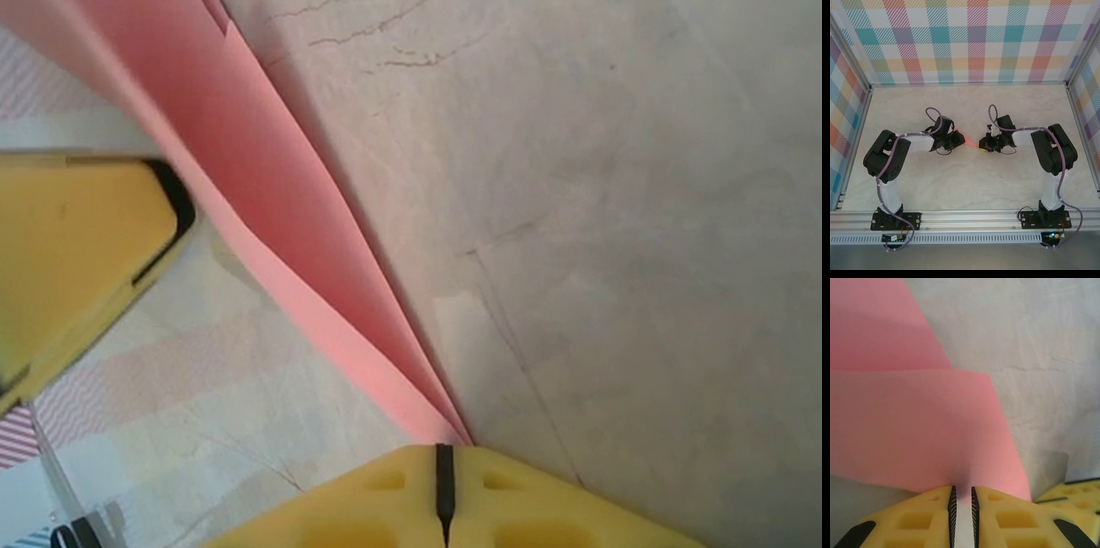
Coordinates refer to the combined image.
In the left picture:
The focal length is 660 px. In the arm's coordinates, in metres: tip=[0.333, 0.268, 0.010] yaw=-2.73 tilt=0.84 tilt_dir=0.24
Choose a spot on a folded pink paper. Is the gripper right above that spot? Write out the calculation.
Folded pink paper: at (246, 145)
Going straight down, the gripper lands at: (467, 472)
Gap right in the picture ≈ -0.051 m
Gap up in the picture ≈ 0.041 m
Picture right, in the arm's axes = (cos(yaw), sin(yaw)) = (cos(-2.73), sin(-2.73)) = (-0.916, -0.400)
Picture up, in the arm's axes = (-sin(yaw), cos(yaw)) = (0.400, -0.916)
Move = gap right × picture right + gap up × picture up = -0.051 × (-0.916, -0.400) + 0.041 × (0.400, -0.916) = (0.063, -0.017) m
New position = tip + move = (0.333, 0.268) + (0.063, -0.017) = (0.396, 0.251) m
Distance to move = √(0.063² + (-0.017)²) = 0.065 m
Lined up (within 0.02 m)? 0.065 ≥ 0.02, so no
